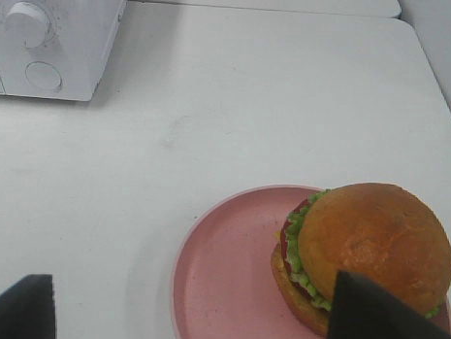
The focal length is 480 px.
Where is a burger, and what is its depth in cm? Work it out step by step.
Position in the image: (365, 252)
Edges: (273, 272), (448, 240)
Size in pixels = sqrt((448 - 273)^2 + (272 - 240)^2) = 178 px
True size: about 12.1 cm
Distance = focal length * true size / size in pixels = 480 * 12.1 / 178 = 32.6 cm
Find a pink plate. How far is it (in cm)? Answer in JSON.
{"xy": [221, 299], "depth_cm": 38.3}
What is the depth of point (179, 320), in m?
0.359
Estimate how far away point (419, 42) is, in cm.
65.5
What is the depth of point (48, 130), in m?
0.515
